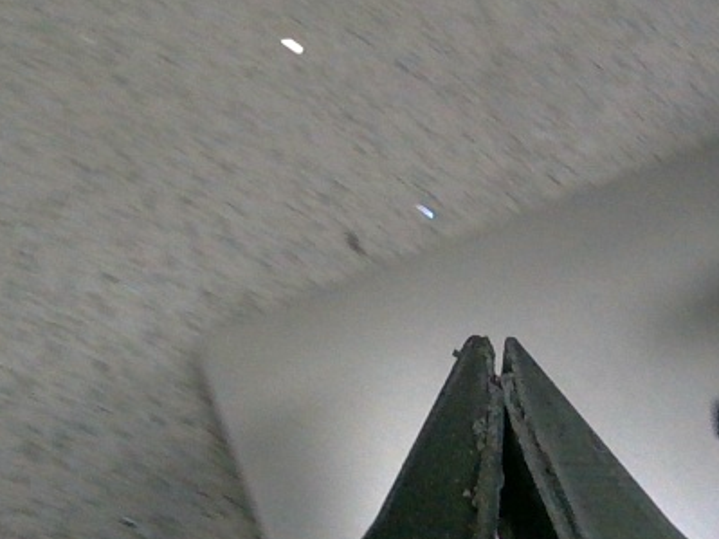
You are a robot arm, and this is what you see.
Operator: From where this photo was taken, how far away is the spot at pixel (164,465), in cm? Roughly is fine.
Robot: about 21 cm
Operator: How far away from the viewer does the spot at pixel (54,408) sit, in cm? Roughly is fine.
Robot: about 22 cm
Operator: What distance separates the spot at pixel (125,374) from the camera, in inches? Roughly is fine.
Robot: about 9 in
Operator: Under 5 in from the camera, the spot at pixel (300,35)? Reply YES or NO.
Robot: NO
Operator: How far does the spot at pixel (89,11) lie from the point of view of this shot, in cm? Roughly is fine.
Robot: about 28 cm
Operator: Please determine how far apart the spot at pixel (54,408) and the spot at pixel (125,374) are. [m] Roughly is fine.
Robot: about 0.02 m
